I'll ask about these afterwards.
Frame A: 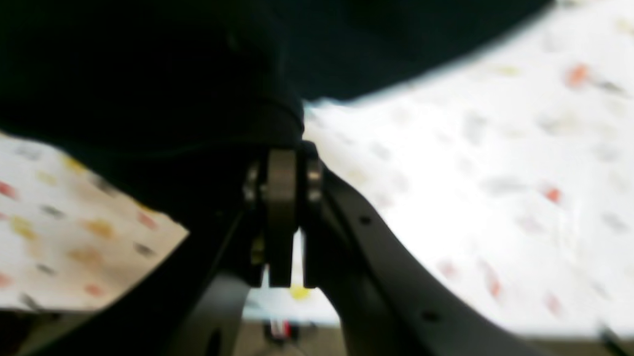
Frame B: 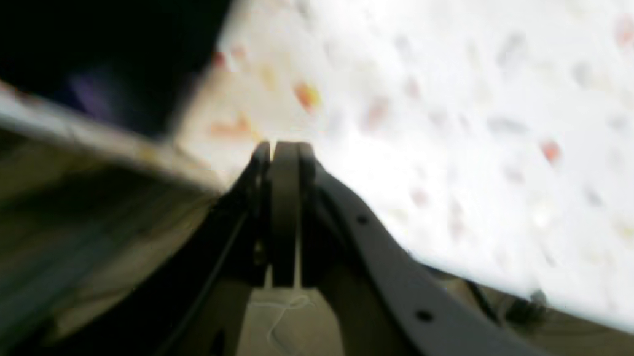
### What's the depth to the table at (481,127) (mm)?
165 millimetres

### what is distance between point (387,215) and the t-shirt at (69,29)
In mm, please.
178 millimetres

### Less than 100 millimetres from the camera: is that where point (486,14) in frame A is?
No

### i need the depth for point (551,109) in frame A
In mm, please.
172 millimetres

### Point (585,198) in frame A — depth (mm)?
176 millimetres

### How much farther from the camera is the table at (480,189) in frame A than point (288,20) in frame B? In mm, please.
26 millimetres

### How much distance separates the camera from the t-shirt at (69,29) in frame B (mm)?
151 millimetres

